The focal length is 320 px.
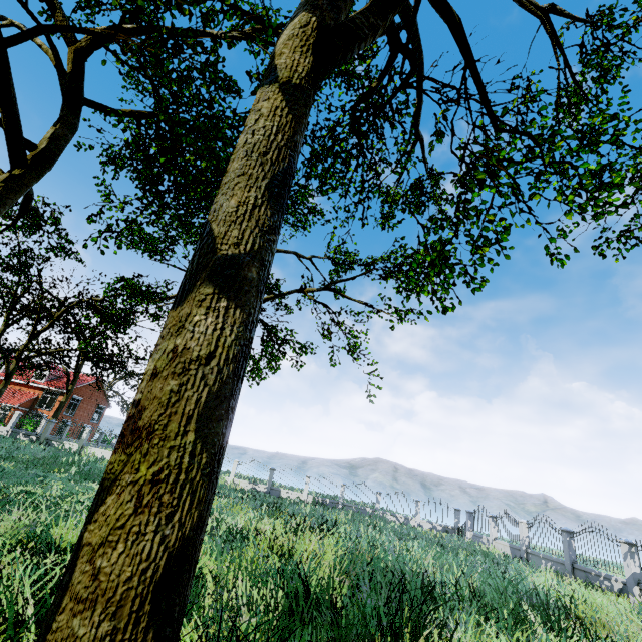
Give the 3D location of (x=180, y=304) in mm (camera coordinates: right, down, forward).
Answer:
(-1317, -155, 3000)

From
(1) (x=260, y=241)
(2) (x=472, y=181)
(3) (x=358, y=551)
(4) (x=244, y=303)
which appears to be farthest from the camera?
(3) (x=358, y=551)

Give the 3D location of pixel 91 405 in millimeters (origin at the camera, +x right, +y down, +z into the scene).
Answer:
(-33673, 12452, 47156)

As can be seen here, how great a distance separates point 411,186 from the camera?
22172mm

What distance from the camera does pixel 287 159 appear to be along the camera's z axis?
3842 mm

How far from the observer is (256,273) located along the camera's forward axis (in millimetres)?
3271

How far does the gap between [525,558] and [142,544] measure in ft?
74.1

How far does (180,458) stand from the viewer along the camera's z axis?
2.53 metres

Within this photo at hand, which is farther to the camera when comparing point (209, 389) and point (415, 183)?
point (415, 183)

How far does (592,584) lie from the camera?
1266 centimetres

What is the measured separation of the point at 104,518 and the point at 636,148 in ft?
66.6

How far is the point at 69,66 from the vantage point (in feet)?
32.8

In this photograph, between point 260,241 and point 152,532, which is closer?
point 152,532

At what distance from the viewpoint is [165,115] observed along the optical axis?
9070 mm

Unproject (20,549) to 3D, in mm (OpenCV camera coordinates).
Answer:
(-4296, 3263, 4590)

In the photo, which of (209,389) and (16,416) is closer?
(209,389)

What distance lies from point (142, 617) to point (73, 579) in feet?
1.84

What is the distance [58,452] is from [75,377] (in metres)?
16.4

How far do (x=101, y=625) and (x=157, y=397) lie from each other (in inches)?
58.1

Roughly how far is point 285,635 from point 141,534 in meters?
3.22

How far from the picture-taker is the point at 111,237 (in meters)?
23.8

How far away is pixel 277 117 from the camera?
3.87 meters

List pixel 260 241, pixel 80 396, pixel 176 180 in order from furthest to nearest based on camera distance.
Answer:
pixel 80 396 → pixel 176 180 → pixel 260 241
